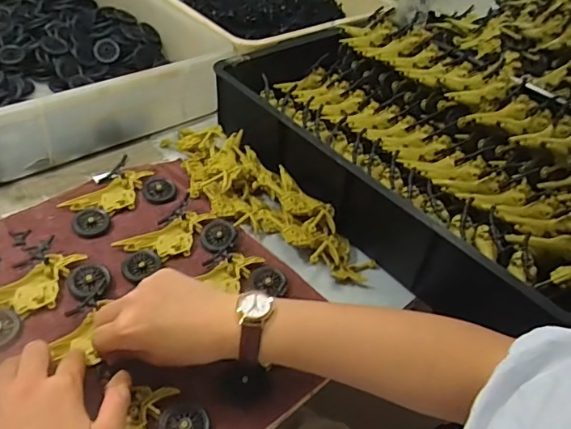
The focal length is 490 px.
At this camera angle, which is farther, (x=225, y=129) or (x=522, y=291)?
(x=225, y=129)

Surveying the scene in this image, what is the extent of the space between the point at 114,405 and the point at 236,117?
0.38 metres

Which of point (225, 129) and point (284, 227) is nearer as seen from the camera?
point (284, 227)

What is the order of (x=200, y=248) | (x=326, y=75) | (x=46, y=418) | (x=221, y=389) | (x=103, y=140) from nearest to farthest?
(x=46, y=418)
(x=221, y=389)
(x=200, y=248)
(x=103, y=140)
(x=326, y=75)

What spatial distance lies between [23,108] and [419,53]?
1.641 ft

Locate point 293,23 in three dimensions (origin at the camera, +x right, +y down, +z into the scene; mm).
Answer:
(14, -344, 882)

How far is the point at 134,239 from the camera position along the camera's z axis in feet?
1.65

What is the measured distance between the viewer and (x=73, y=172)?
59.3 cm

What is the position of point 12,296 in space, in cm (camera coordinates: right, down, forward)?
(-24.2, 7.3, 43.5)

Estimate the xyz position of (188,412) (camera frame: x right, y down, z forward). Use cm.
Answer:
(-7.4, 14.9, 37.1)

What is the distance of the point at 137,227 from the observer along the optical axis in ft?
1.72

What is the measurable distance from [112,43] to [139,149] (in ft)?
0.68

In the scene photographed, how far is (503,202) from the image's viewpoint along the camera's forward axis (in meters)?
0.55

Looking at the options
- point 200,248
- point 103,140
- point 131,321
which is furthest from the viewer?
point 103,140

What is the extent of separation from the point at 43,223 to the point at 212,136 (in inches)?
8.57

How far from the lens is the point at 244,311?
359 millimetres

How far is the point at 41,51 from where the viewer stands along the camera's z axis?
2.288 ft

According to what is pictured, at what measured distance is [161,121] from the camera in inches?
25.62

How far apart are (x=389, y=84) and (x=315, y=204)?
24.9 cm

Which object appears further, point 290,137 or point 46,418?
point 290,137

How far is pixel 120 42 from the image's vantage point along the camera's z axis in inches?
29.04

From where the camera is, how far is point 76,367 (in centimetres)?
34.5

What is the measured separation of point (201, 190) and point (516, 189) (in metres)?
0.36
